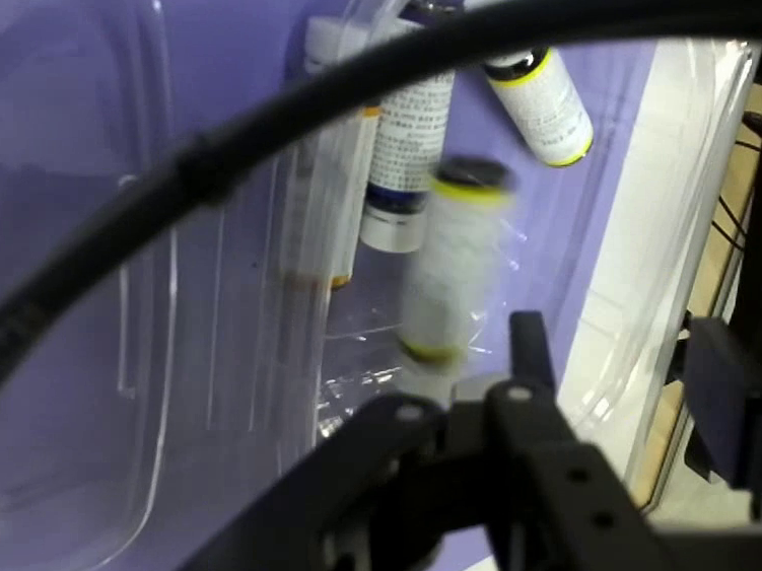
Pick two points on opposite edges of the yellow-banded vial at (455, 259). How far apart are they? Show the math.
Physical size ≈ 8.2 cm
Opposite edges: (427, 367), (482, 158)
Apparent size = √((482 − 427)² + (367 − 158)²) = 216 px
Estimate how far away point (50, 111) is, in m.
0.171
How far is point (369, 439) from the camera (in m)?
0.112
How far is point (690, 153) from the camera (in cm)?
37.3
